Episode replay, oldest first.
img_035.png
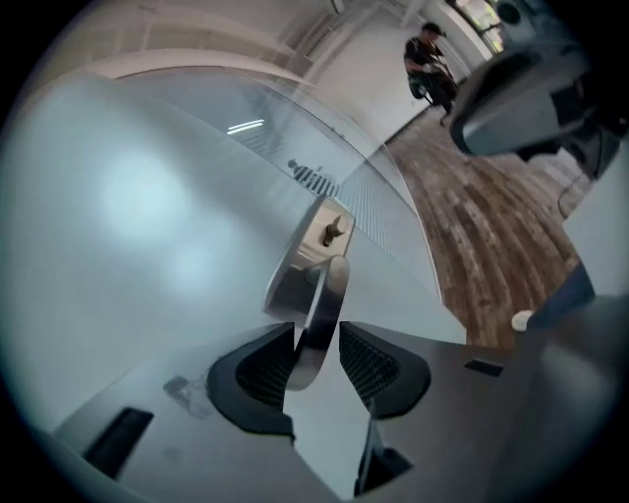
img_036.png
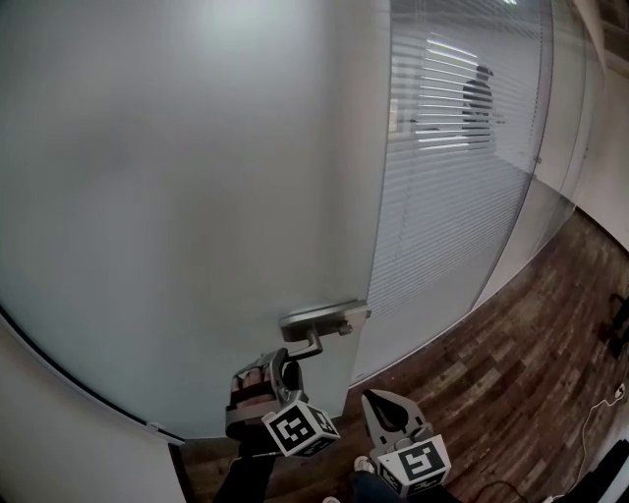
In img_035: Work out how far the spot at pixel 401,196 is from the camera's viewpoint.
It's 1.180 m away.
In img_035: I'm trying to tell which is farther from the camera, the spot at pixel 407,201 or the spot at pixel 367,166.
The spot at pixel 407,201 sits farther back.
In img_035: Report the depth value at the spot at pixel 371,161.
It's about 1.221 m away.
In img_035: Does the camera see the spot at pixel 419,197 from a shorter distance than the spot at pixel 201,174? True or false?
false
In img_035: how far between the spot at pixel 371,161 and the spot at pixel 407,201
Straight line: 0.511 m.
